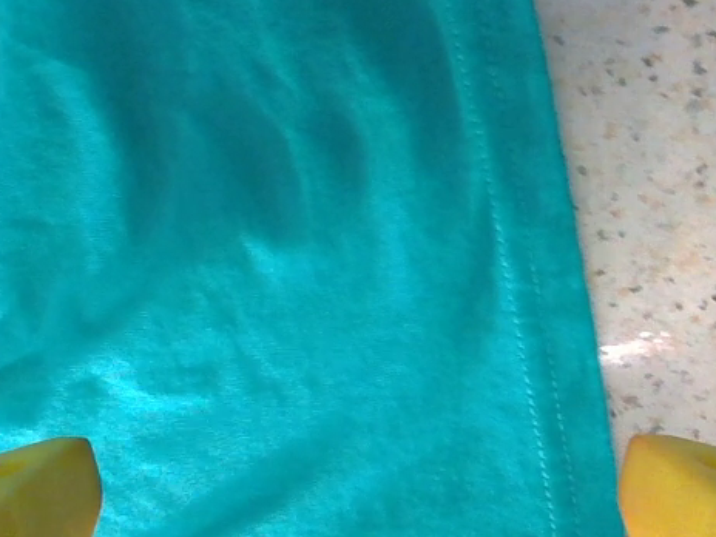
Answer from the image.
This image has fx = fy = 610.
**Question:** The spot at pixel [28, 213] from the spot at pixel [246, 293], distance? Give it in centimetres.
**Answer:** 6.1cm

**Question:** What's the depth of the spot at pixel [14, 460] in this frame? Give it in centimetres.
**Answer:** 8.3cm

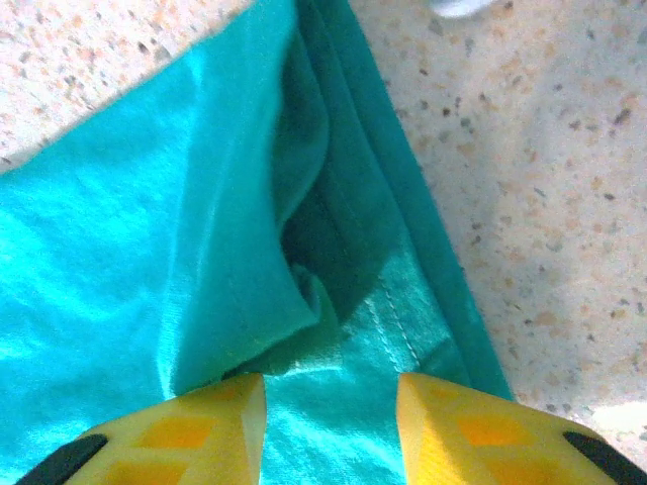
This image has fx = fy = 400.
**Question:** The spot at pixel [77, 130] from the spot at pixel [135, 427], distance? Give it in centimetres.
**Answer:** 9.5cm

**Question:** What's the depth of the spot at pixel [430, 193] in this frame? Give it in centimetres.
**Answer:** 9.2cm

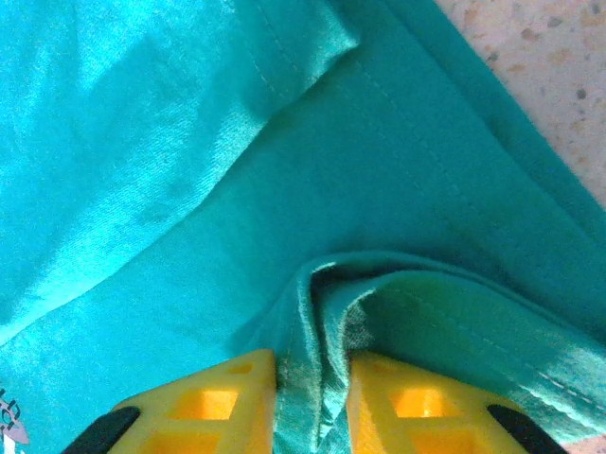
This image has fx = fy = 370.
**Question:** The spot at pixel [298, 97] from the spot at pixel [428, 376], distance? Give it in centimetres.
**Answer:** 6.3cm

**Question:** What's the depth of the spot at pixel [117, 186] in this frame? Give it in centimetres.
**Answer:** 10.6cm

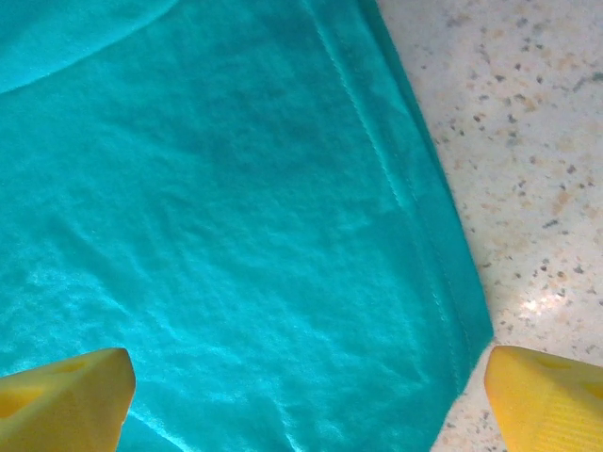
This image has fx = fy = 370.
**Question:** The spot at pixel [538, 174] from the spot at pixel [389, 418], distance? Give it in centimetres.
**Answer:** 10.7cm

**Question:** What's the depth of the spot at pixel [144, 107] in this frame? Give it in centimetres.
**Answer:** 15.6cm

